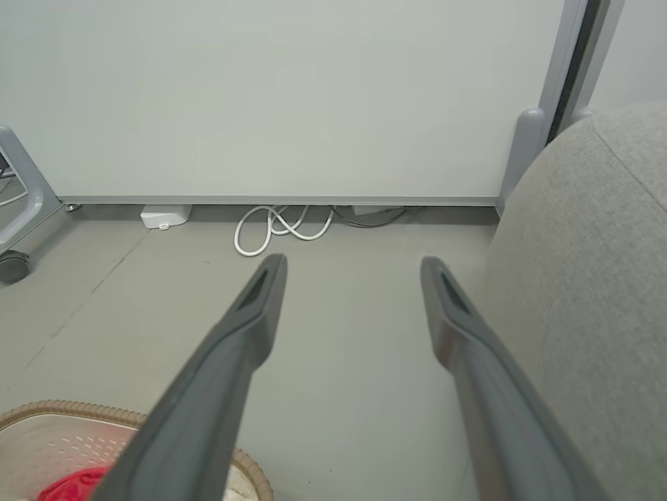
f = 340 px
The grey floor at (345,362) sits 0.48 m from the camera.
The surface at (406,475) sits 0.37 m from the camera.
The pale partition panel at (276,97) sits 0.55 m from the camera.
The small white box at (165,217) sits 0.76 m from the camera.
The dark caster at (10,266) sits 0.67 m from the camera.
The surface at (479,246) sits 0.63 m from the camera.
